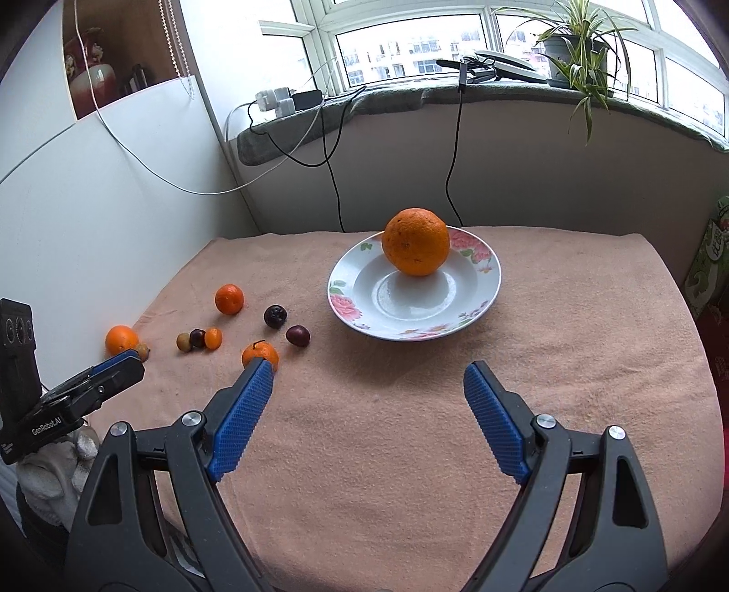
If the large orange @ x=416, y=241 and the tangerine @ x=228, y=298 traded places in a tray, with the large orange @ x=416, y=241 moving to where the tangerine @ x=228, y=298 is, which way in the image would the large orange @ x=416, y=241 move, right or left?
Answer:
Left
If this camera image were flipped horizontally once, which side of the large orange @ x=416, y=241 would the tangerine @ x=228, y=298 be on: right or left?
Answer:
Right
